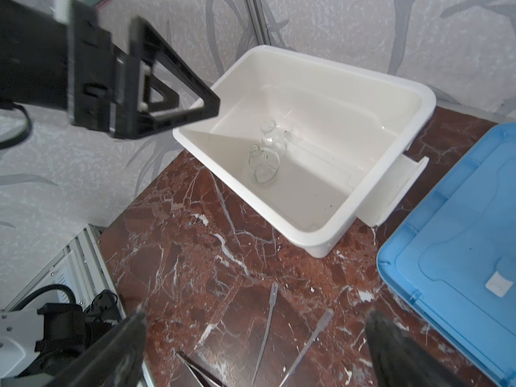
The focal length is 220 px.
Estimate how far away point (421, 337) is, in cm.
29.0
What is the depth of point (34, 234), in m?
0.541
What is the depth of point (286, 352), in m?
0.332
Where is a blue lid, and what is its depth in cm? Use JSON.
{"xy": [475, 258], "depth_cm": 30.3}
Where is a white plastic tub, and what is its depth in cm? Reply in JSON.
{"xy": [352, 114], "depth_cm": 35.7}
